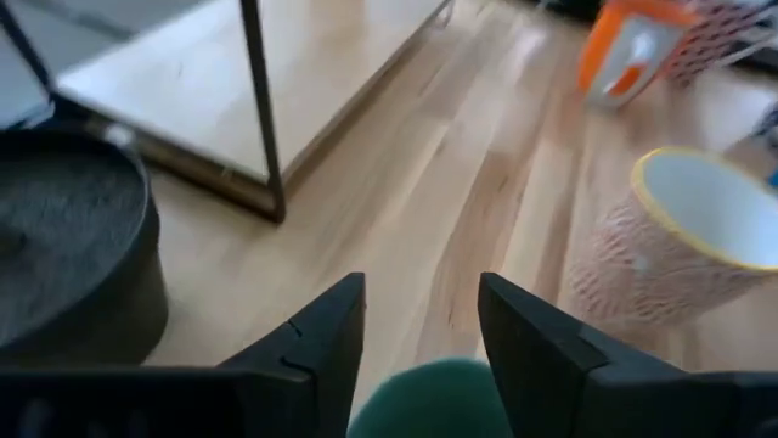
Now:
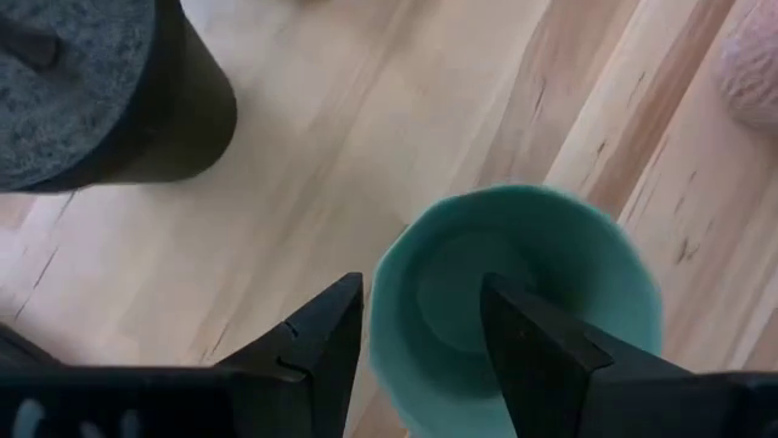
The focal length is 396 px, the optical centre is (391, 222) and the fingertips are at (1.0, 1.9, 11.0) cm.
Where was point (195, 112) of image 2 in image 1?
[131, 315]
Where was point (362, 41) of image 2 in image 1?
[299, 270]
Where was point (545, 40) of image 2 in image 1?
[447, 273]
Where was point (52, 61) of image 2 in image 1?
[10, 253]
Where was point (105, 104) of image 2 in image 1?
[54, 291]
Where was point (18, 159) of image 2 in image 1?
out of view
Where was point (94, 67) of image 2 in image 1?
[54, 261]
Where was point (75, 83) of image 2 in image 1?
[26, 271]
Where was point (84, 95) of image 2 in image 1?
[31, 281]
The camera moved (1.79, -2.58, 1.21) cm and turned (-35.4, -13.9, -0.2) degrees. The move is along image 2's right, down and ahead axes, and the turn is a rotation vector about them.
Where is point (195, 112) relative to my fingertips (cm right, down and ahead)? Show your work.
Match in image 1: (131, 315)
Lens distortion: small
With the camera's turn undone = (131, 315) rotated by (35.4, 13.9, 0.2) degrees = (245, 62)
Disparity in x = 245 - 195 = 50 px
Pixels from centre = 245 - 391 = -146 px
Depth = (focal length × move right - pixels from centre × move ahead) / disparity = (396 × 1.79 - (-146) × 1.21) / 50 = (708.84 - (-176.66)) / 50 = 885.5 / 50 = 17.7 cm
Right of the camera ≈ -8.9 cm
Down from the camera ≈ -5.0 cm
From the fingertips = (right, down, depth) - fingertips = (-8.9, -5.0, 17.7) - (1.0, 1.9, 11.0) = (-9.9, -6.9, 6.7) cm
Would the fingertips close on that exact spot? no
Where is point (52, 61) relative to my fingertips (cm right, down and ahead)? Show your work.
Match in image 1: (10, 253)
Lens distortion: small
With the camera's turn undone = (10, 253) rotated by (35.4, 13.9, 0.2) degrees = (125, 2)
Disparity in x = 125 - 52 = 73 px
Pixels from centre = 125 - 391 = -266 px
Depth = (focal length × move right - pixels from centre × move ahead) / disparity = (396 × 1.79 - (-266) × 1.21) / 73 = (708.84 - (-321.86)) / 73 = 1030.7 / 73 = 14.1 cm
Right of the camera = (x - centre x) × depth / focal length = (52 - 391) × 14.1 / 396 = -12.1 cm
Down from the camera = (y - centre y) × depth / focal length = (61 - 222) × 14.1 / 396 = -5.7 cm
From the fingertips = (right, down, depth) - fingertips = (-12.1, -5.7, 14.1) - (1.0, 1.9, 11.0) = (-13.1, -7.6, 3.1) cm
Would the fingertips close on that exact spot? no
